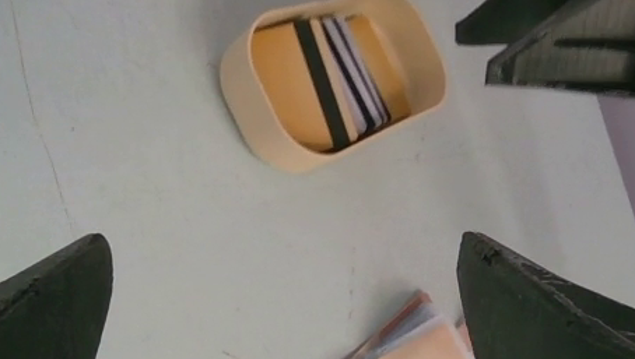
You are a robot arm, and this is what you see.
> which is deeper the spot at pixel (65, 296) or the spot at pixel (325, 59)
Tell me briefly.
The spot at pixel (325, 59).
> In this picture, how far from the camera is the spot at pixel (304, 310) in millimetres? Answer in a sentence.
It's about 383 mm away.
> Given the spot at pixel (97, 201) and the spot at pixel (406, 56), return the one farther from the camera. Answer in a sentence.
That's the spot at pixel (406, 56).
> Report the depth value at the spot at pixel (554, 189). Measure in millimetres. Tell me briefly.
Maybe 627 mm.
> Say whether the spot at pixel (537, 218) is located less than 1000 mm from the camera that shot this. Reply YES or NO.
YES
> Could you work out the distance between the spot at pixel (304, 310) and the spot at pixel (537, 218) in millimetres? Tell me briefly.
Close to 306 mm.
